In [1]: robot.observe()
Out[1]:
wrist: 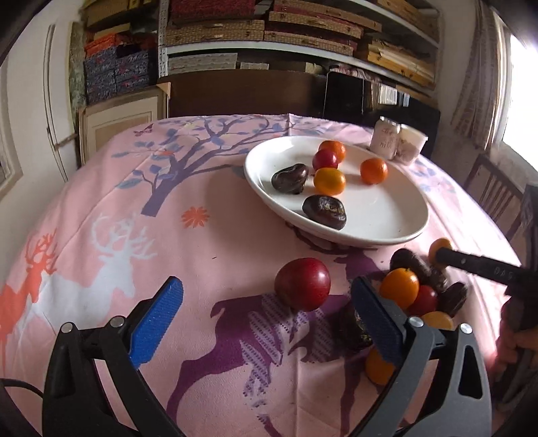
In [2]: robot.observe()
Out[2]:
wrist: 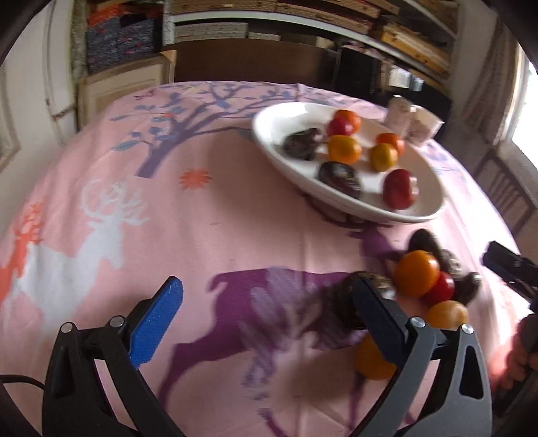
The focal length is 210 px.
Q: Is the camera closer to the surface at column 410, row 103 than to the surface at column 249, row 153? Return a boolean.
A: False
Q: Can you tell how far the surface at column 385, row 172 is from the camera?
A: About 23.5 cm.
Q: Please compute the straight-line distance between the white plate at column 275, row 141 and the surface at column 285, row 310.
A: About 19.0 cm.
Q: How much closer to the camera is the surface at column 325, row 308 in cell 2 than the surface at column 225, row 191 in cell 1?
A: 12.9 cm.
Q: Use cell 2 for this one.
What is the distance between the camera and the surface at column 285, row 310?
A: About 12.2 cm.
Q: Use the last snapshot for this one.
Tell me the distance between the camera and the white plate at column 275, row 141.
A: About 23.5 cm.
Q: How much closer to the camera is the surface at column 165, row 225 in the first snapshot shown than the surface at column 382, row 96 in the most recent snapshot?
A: 167.6 cm.
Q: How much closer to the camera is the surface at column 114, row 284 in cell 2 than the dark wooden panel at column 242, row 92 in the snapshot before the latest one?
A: 85.4 cm.
